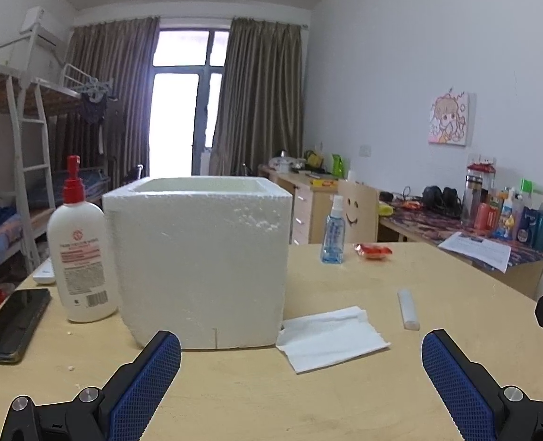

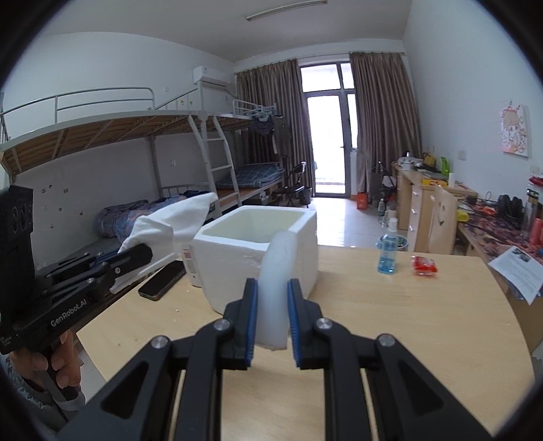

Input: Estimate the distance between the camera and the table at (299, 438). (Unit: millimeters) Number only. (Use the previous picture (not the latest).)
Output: 175
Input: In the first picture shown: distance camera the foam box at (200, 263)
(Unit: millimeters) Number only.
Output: 254
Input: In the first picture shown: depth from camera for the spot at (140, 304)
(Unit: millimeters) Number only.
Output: 254
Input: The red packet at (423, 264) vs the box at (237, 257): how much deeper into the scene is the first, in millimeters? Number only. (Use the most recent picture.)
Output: 104
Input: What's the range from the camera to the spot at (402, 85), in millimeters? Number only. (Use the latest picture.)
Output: 2267
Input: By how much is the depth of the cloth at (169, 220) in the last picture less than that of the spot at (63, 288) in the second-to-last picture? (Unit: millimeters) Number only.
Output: 118
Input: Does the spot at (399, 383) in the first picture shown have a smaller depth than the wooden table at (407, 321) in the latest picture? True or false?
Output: true
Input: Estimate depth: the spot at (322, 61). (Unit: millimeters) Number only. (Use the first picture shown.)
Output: 3028
